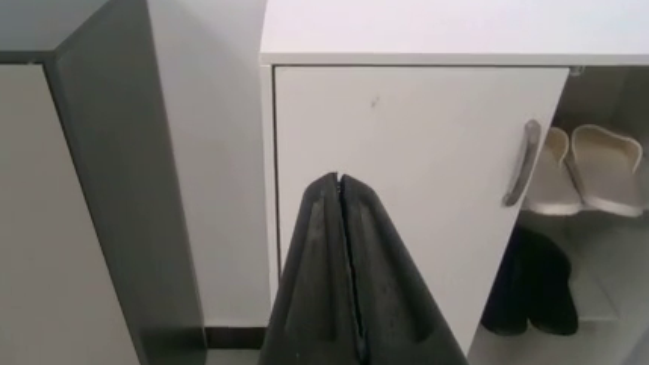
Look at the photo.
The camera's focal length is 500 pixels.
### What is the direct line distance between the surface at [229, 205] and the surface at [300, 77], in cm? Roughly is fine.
I'd say 43 cm.

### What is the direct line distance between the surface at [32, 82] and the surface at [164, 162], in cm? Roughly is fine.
I'd say 31 cm.

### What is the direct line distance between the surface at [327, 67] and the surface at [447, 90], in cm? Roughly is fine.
I'd say 10 cm.

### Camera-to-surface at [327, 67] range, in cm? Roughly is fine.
Looks like 40 cm.

